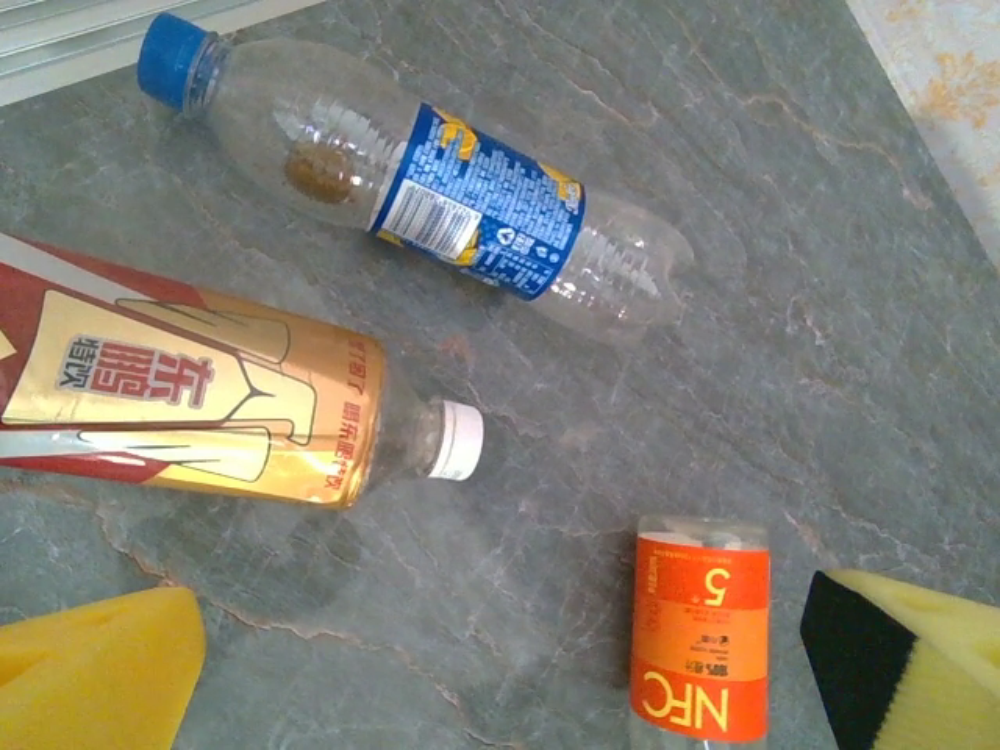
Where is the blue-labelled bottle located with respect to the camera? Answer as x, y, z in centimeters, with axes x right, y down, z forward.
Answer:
(-6.3, -9.2, 22.6)
